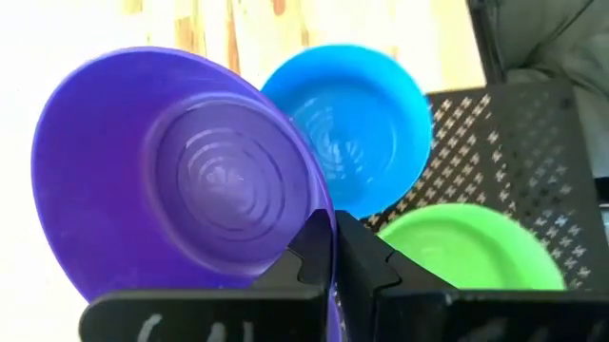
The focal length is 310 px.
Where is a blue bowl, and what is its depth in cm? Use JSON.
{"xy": [357, 124], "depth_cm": 22.7}
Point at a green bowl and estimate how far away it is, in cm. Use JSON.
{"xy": [466, 249], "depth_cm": 21.4}
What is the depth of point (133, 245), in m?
0.139
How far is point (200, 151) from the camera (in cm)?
13.7
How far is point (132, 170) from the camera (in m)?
0.139
